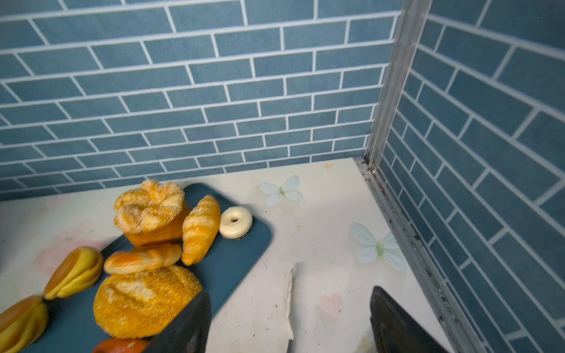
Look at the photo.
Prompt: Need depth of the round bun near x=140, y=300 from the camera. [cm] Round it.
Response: Around 29 cm

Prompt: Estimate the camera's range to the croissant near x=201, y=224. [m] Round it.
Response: Around 0.37 m

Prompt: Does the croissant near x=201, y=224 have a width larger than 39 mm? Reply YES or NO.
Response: YES

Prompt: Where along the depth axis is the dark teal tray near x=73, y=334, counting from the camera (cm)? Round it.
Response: Around 31 cm

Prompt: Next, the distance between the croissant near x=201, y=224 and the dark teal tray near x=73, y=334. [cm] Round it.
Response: Around 24 cm

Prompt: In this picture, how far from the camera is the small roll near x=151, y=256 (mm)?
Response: Around 305 mm

